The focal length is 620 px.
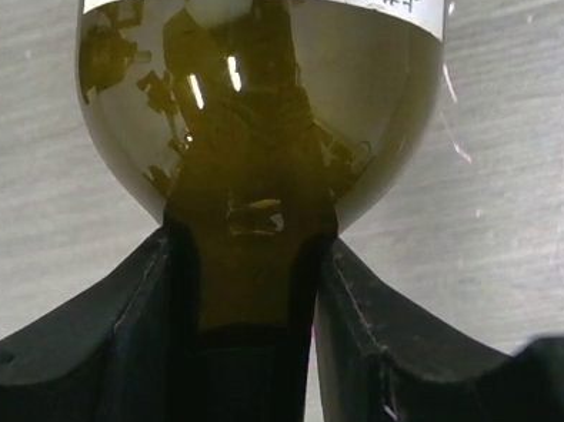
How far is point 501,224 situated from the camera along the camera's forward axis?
22.5 cm

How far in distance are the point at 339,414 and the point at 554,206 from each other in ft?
0.492

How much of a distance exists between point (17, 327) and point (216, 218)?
183 mm

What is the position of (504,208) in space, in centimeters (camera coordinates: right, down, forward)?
(8.0, -0.1, 22.4)

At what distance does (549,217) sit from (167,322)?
0.156 meters

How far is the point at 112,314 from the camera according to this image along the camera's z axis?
93 mm

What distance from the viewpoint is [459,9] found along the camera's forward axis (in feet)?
0.716

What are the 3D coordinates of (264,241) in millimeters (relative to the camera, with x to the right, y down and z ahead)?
(-3, 5, 115)

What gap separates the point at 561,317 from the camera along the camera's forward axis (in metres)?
0.226

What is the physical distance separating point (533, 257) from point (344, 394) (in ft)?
0.498

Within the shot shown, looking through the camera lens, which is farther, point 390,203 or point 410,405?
point 390,203

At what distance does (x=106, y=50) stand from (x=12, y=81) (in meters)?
0.160

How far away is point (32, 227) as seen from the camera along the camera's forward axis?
252 mm

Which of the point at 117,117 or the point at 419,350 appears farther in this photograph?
the point at 117,117

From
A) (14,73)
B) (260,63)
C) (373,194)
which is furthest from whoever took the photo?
(14,73)

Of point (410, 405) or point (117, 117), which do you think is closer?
point (410, 405)

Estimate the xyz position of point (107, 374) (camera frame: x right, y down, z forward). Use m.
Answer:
(-0.022, 0.020, 0.078)

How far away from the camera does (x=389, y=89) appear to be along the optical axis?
0.352 feet

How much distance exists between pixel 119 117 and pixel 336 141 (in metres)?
0.040

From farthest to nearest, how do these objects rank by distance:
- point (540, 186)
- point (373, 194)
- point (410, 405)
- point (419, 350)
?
point (540, 186) > point (373, 194) > point (419, 350) > point (410, 405)

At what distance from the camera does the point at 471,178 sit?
22.5 centimetres

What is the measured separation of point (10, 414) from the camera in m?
0.048

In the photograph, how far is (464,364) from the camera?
0.238 ft
